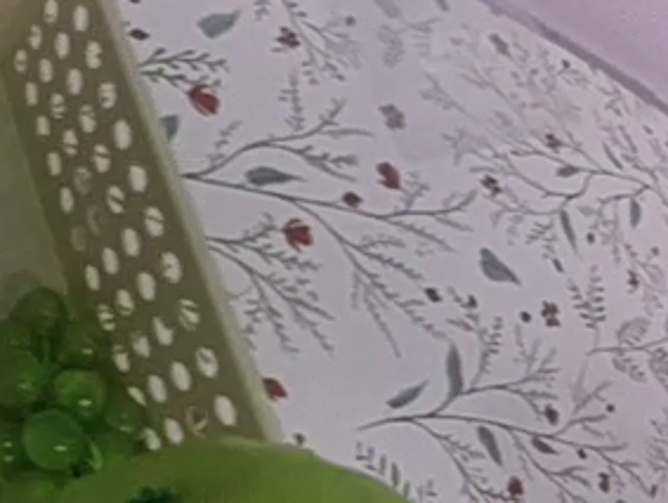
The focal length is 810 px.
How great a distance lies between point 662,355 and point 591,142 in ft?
0.513

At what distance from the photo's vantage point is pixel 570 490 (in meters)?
0.406

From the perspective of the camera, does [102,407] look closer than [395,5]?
Yes

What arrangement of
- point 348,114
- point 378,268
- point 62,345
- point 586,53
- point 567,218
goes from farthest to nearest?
1. point 586,53
2. point 567,218
3. point 348,114
4. point 378,268
5. point 62,345

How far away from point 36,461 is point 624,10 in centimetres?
56.3

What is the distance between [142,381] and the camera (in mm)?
254

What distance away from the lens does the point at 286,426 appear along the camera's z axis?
1.044 ft

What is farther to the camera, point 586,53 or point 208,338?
point 586,53

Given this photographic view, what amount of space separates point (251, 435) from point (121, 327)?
6.6 cm

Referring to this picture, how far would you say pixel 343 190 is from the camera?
1.271 feet

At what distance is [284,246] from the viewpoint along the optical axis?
13.88 inches

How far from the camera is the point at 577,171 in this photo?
0.528 meters

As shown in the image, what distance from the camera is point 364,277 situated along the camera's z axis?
0.373m

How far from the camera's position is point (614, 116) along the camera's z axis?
0.596 meters

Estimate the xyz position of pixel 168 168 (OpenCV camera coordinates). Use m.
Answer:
(-0.048, -0.024, 0.229)

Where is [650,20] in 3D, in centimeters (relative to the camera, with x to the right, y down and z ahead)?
(26.4, -18.9, 61.4)

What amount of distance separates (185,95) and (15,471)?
0.191 metres

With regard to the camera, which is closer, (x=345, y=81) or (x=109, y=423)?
(x=109, y=423)

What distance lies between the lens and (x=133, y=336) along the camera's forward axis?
25.3 cm

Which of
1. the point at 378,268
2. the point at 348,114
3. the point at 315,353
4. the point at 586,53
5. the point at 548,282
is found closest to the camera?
the point at 315,353

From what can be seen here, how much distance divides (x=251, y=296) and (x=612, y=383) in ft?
0.815

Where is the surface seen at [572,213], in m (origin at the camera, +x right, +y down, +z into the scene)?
(0.154, -0.024, 0.504)

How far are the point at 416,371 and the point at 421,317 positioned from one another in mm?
29
